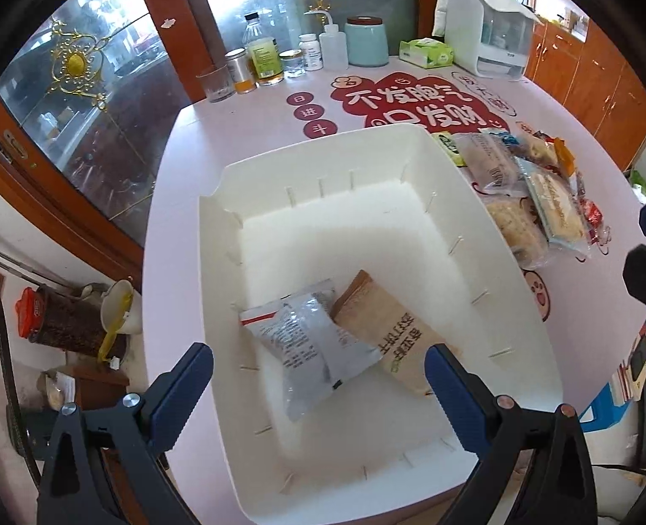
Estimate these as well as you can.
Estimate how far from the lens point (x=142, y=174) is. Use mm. About 692 millimeters from the camera.
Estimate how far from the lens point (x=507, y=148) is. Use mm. About 281 millimeters from the camera.
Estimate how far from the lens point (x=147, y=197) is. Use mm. About 776 millimeters from the camera.
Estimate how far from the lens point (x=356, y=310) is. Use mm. About 233 millimeters from the camera.
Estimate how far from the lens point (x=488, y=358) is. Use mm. About 205 millimeters from the camera.
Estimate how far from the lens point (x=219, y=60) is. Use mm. About 457 millimeters from the camera.
